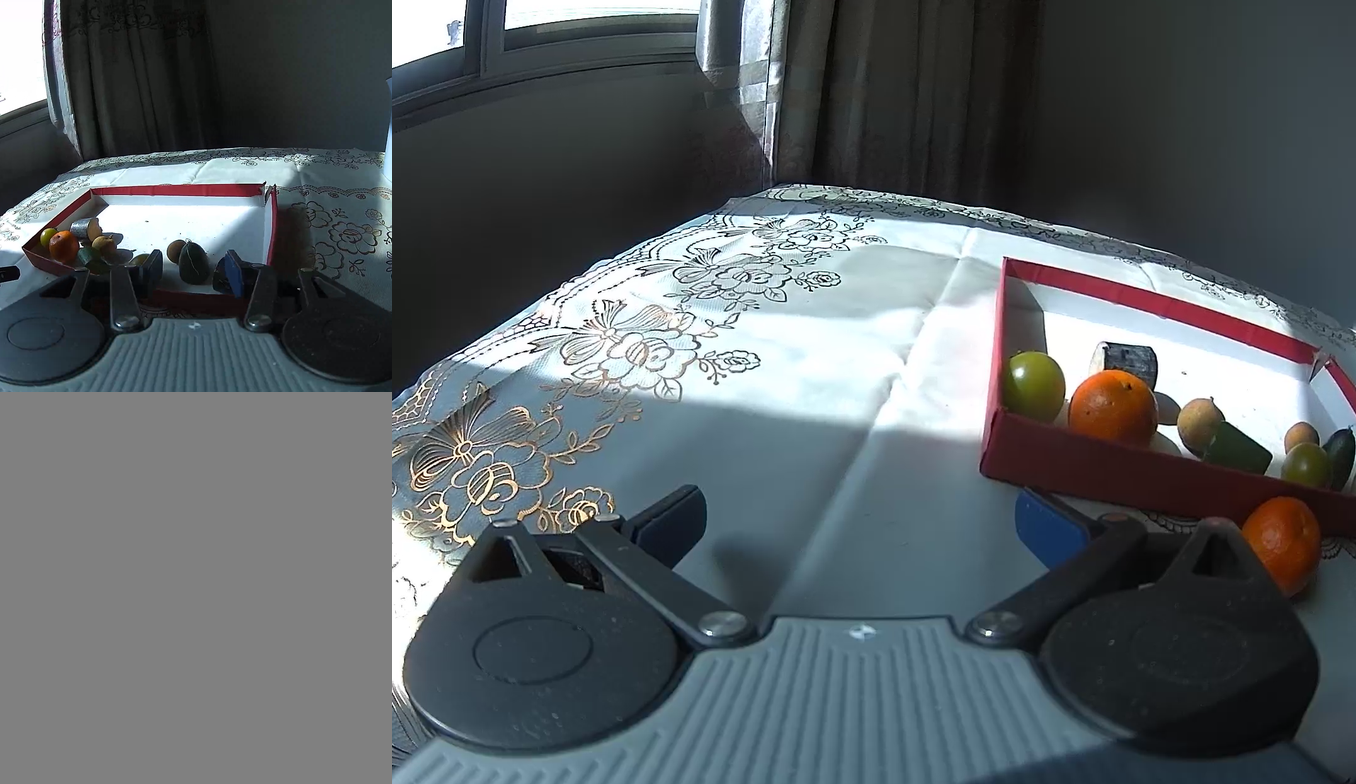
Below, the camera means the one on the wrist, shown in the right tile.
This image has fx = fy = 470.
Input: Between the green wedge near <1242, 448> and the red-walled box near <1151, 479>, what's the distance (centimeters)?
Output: I get 5.5 centimeters.
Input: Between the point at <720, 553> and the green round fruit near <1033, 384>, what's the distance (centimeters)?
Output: I get 14.4 centimeters.
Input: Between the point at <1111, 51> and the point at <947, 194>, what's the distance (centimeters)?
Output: I get 68.4 centimeters.
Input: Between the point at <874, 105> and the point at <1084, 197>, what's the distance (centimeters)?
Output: I get 73.6 centimeters.
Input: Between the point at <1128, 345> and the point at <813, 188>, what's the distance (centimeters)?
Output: I get 52.3 centimeters.
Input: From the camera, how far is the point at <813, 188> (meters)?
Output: 0.616 meters from the camera.
